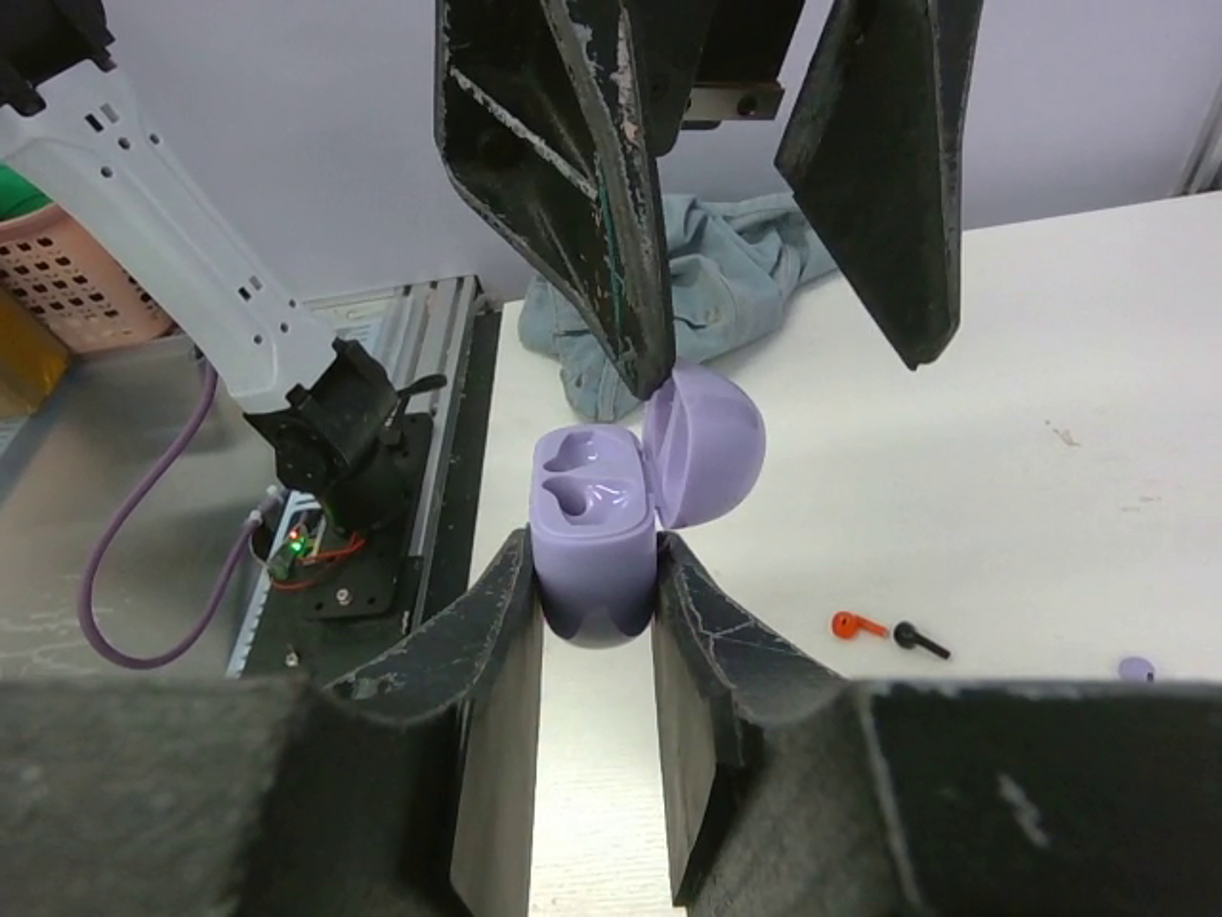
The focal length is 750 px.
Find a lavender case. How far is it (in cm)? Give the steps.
Position in the image: (604, 486)
Edge pixels: (542, 599), (715, 372)
Size in pixels = √((715 − 542)² + (599 − 372)²) = 285 px
Actual size ≈ 4.6 cm
Depth = focal length × actual size ÷ size in pixels = 750 × 4.6 ÷ 285 = 12.1 cm
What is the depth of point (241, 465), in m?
0.661
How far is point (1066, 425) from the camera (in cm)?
52.8
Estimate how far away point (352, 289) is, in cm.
80.6
